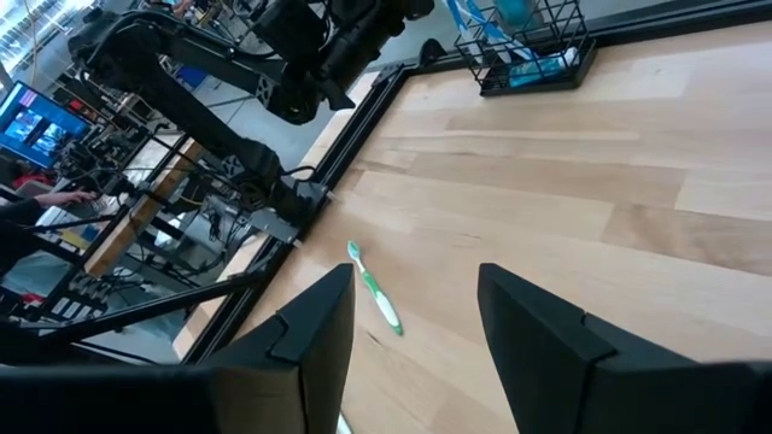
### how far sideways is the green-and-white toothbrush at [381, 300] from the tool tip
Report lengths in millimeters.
Left: 14 mm.

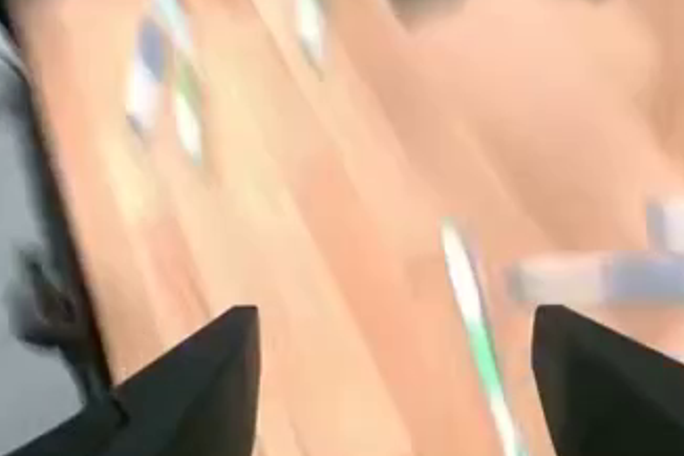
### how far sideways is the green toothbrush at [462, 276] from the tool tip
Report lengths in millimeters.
Right: 71 mm.

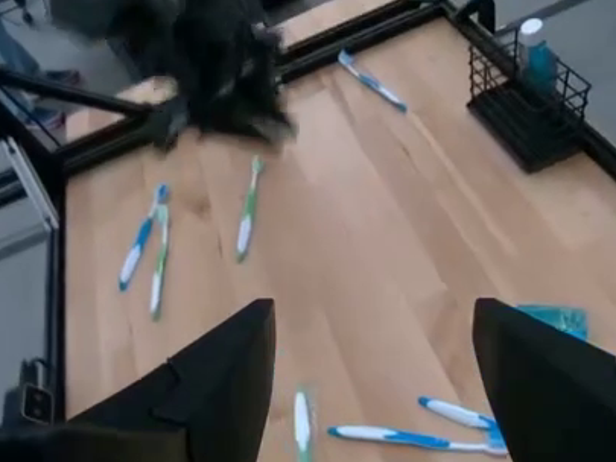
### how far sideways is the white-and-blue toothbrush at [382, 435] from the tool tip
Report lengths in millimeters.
Right: 37 mm.

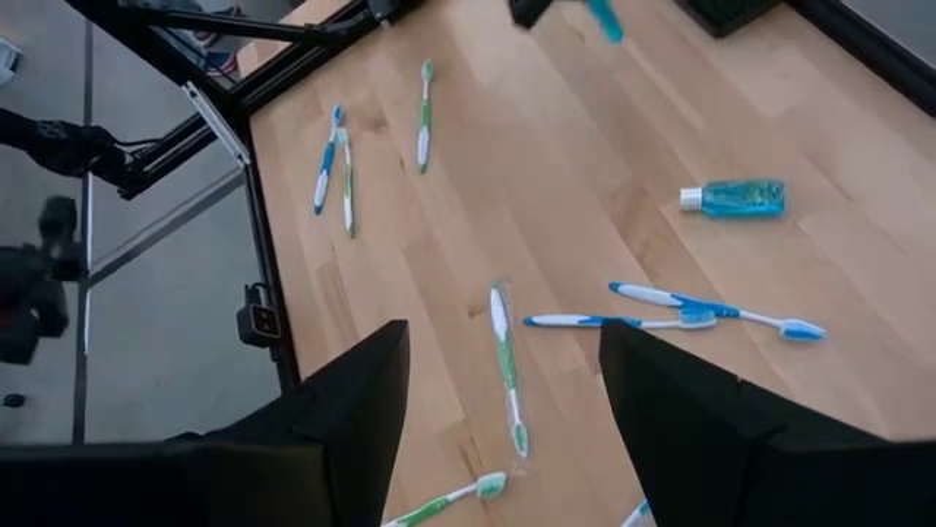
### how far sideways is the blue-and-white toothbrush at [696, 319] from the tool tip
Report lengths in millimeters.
Right: 206 mm.

